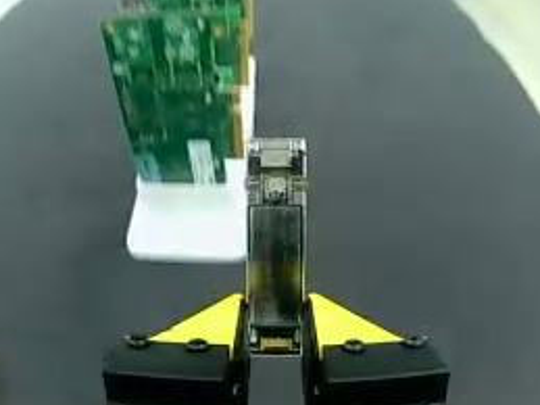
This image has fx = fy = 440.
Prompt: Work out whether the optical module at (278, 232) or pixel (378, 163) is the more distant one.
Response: pixel (378, 163)

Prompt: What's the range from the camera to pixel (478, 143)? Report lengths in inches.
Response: 14.0 inches

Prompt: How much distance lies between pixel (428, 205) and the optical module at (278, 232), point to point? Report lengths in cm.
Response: 23.2 centimetres

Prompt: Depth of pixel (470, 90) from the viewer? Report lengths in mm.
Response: 406 millimetres

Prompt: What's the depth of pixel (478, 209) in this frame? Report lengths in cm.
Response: 30.5 centimetres

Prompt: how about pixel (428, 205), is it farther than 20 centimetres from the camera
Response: yes

